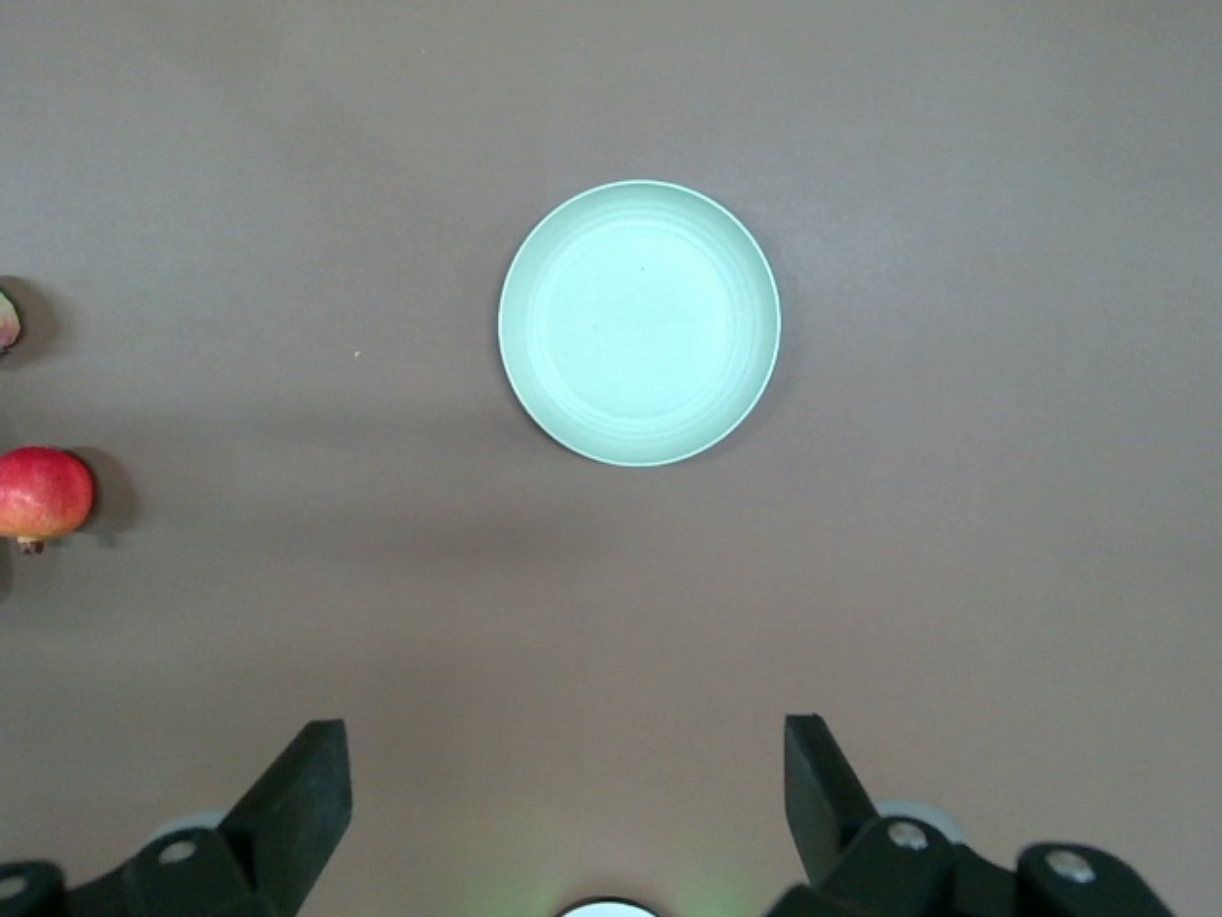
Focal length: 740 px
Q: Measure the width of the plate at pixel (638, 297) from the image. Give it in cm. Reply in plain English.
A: Best guess: 22.6 cm.
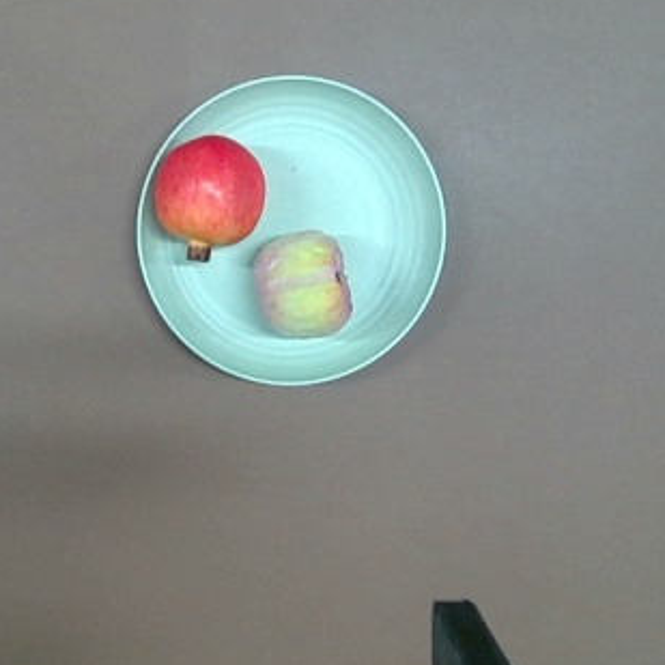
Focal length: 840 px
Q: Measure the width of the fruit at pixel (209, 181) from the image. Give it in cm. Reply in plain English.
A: Best guess: 7.9 cm.
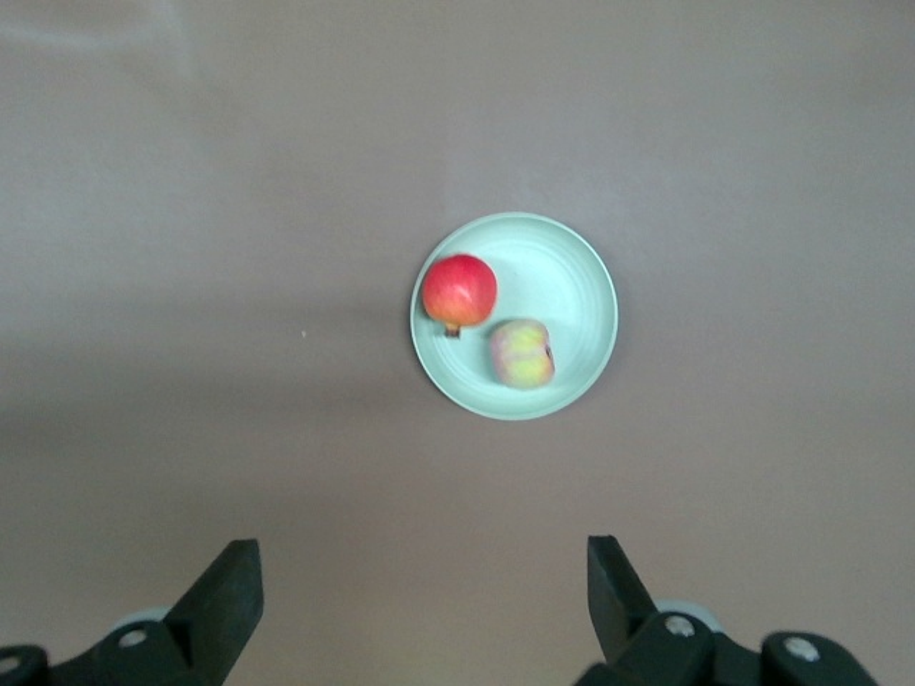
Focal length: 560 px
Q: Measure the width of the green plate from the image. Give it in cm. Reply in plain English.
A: Best guess: 22.6 cm.
